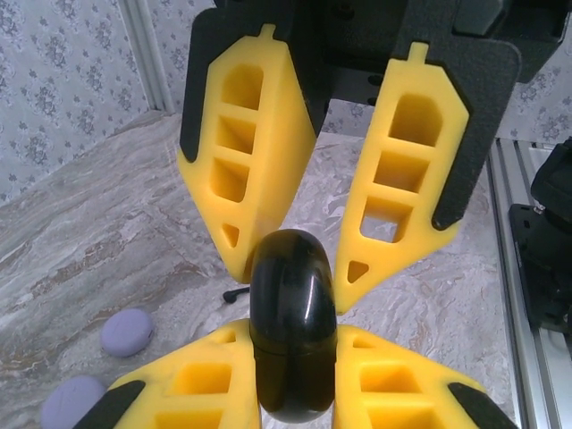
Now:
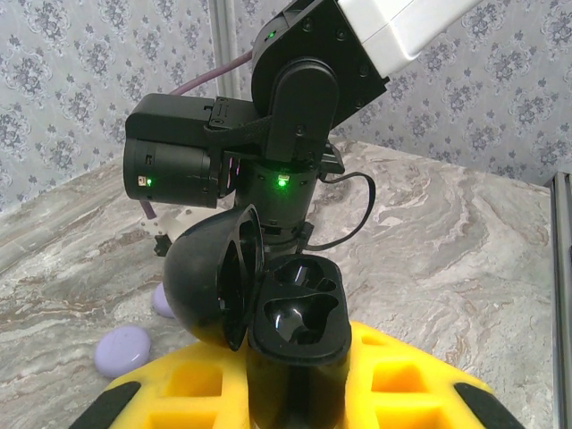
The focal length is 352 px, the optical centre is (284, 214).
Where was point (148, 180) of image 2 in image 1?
moved
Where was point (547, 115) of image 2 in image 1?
hidden
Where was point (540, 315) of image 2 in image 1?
[489, 284]
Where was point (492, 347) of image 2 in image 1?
[451, 325]
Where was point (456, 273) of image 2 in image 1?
hidden
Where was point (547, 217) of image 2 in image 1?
[485, 184]
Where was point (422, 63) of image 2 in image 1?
hidden
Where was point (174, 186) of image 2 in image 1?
moved
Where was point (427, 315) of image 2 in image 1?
[387, 305]
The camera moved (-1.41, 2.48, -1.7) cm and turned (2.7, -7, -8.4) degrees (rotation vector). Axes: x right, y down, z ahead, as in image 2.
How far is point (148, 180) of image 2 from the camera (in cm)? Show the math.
Same point in image 1: it moved, so can't triangulate
Depth by eye ~ 21.3 cm
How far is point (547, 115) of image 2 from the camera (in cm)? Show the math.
Same point in image 1: hidden, so can't triangulate
Depth by eye ~ 60.1 cm
